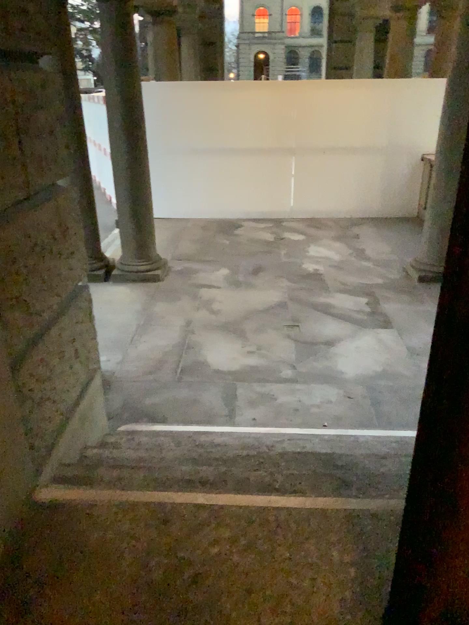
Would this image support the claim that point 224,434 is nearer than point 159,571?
No

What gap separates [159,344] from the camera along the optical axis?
15.3ft

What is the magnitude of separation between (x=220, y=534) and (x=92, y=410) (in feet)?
4.41

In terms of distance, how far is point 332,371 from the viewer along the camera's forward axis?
422 centimetres

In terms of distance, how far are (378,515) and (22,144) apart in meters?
1.88

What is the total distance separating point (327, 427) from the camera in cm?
346

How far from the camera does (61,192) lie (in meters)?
2.34

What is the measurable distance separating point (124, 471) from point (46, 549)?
593 mm

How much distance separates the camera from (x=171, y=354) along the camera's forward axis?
452 cm

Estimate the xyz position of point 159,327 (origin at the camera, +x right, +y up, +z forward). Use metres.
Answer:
(-0.72, -0.21, 4.97)

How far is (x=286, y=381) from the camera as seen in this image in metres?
4.11

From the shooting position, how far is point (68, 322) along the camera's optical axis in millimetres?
2459

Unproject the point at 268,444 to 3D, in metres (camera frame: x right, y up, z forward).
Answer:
(0.20, -0.78, 2.91)

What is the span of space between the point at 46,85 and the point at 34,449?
57.9 inches

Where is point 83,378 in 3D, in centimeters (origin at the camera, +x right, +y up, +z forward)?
(-76, -37, 262)

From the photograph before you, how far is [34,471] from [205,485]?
0.68 meters

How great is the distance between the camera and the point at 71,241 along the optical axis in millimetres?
2451

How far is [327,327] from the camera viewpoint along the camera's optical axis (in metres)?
4.91

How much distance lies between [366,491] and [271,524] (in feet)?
1.64
